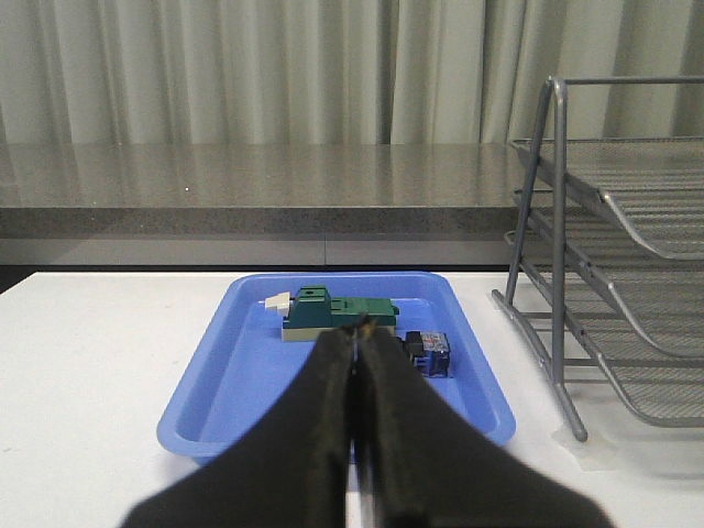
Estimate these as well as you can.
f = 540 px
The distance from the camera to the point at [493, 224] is 0.74 m.
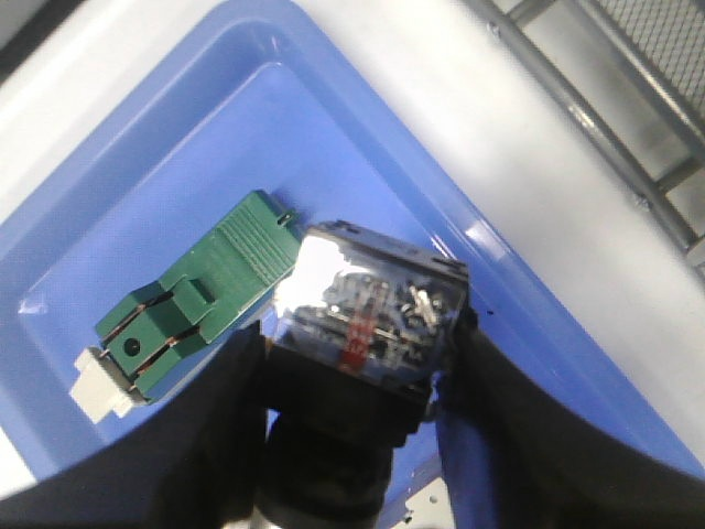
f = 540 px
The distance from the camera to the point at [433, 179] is 0.25 m.
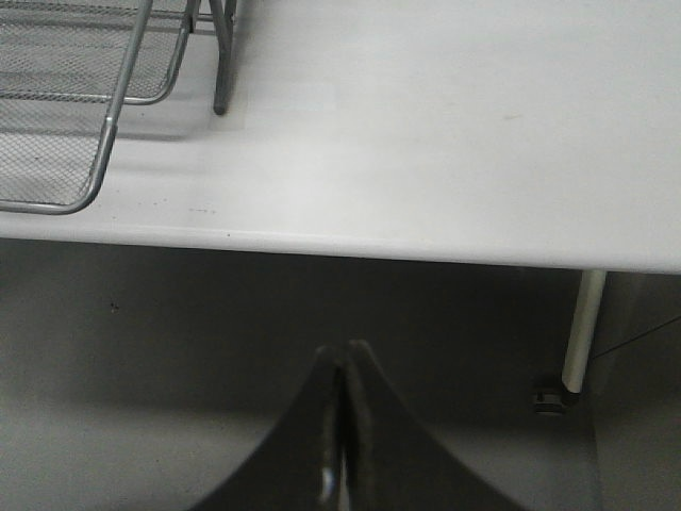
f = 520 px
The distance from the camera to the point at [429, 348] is 1.09 m.
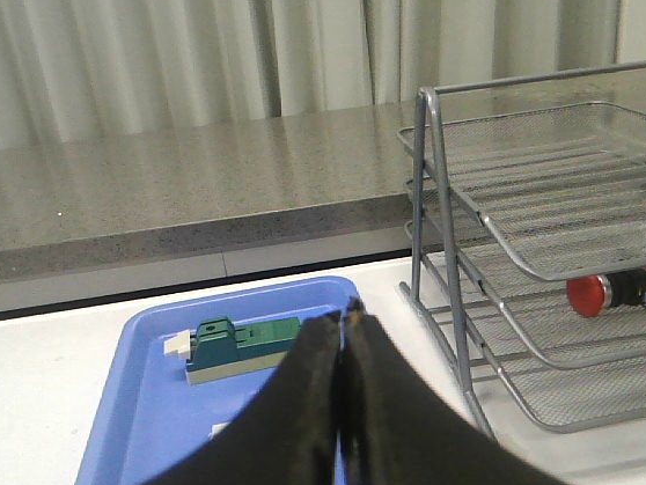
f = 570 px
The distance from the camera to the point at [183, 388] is 0.57 m.
